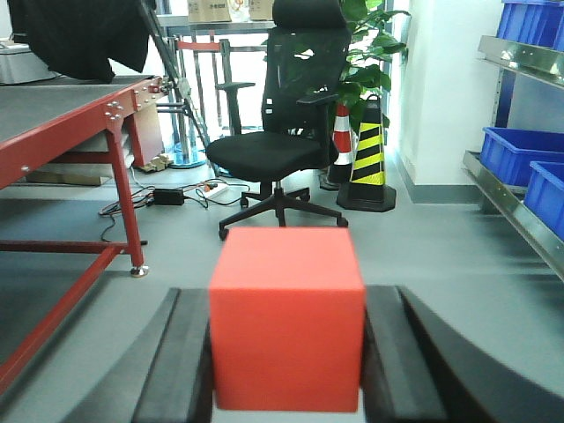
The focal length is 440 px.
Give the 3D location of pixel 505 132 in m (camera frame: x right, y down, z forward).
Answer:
(0.974, -0.278, 1.917)

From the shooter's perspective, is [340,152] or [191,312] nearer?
[191,312]

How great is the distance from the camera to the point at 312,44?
2085mm

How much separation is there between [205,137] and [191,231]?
0.641 m

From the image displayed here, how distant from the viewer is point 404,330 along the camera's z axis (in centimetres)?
9.3

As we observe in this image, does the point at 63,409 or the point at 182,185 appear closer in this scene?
the point at 63,409

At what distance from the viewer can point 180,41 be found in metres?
2.816

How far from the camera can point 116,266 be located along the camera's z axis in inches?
79.18

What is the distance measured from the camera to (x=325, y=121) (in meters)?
1.939

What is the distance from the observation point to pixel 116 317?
5.505ft

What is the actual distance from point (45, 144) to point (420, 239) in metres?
1.607

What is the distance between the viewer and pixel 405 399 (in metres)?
0.091

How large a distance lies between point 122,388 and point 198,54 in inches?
115.58

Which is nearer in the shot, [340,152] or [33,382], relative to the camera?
[33,382]

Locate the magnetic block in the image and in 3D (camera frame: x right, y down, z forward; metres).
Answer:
[288, 316], at (0.001, 0.024, 0.088)

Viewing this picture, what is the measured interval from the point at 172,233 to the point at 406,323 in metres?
2.267

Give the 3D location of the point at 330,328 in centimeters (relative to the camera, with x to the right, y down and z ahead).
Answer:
(1.0, 2.7, 8.9)

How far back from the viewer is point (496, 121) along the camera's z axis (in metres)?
2.121
